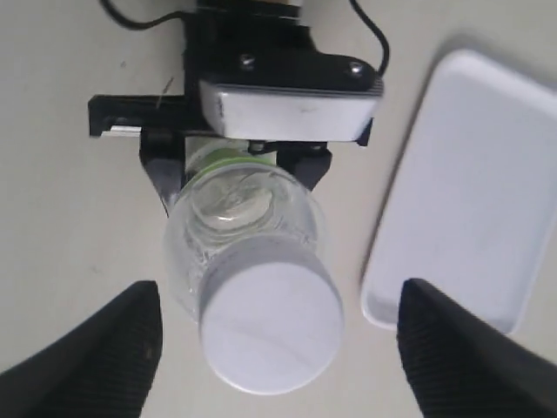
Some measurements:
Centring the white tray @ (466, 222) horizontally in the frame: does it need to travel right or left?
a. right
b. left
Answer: b. left
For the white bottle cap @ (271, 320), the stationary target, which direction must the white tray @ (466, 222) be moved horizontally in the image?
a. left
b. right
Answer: a. left
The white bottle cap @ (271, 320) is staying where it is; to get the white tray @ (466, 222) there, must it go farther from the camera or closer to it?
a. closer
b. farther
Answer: a. closer
